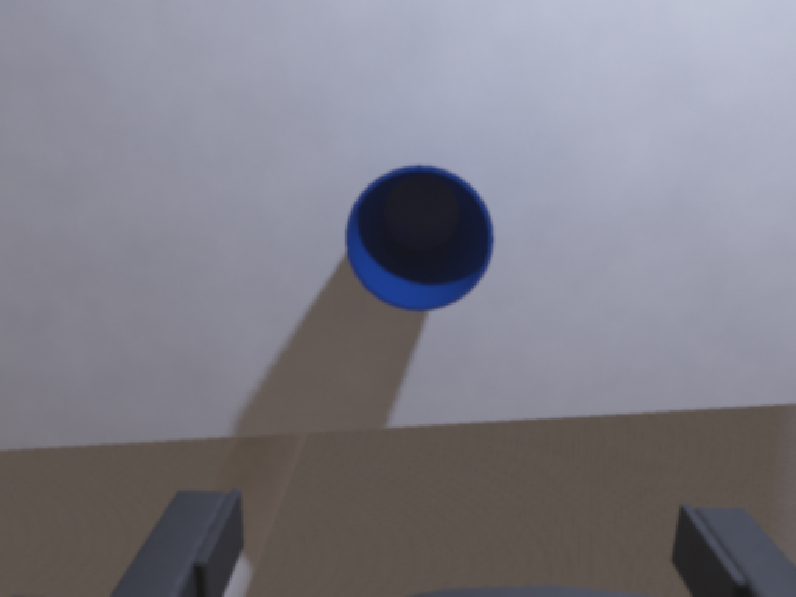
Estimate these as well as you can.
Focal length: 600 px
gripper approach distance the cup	35.9 centimetres
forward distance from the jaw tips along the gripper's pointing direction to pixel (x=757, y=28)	35.3 centimetres
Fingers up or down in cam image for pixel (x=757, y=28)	up
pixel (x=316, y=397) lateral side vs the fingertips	left
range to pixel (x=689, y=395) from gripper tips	44.3 centimetres
